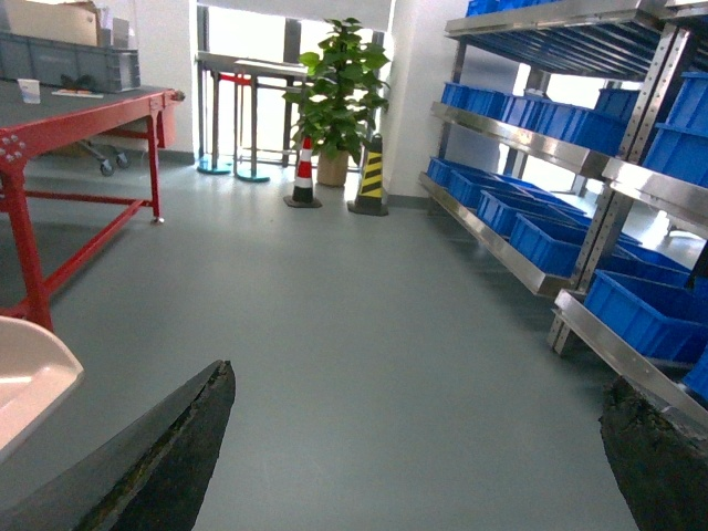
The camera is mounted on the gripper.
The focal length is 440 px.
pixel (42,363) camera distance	25.9 centimeters.
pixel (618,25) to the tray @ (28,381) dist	227.2 centimeters.
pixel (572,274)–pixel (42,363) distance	211.7 centimeters.
